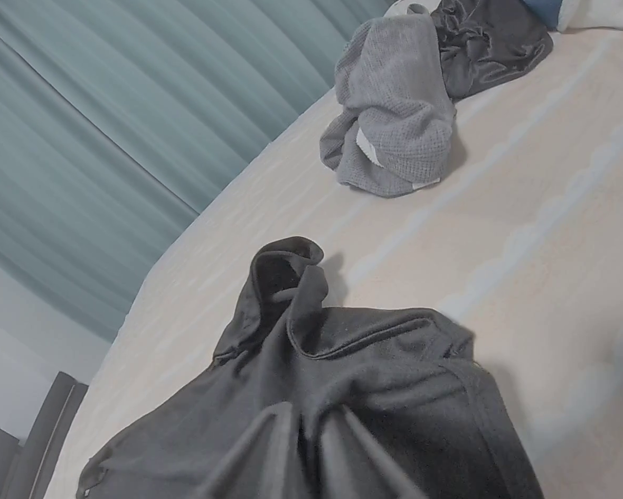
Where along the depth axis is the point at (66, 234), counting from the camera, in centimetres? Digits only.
142.5

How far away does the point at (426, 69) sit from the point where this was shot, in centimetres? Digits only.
23.8

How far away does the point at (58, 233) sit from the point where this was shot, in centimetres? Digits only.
140.8

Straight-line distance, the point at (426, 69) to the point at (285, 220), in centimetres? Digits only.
25.2

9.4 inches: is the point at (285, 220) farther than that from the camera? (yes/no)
yes

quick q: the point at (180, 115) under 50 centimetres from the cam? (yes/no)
no

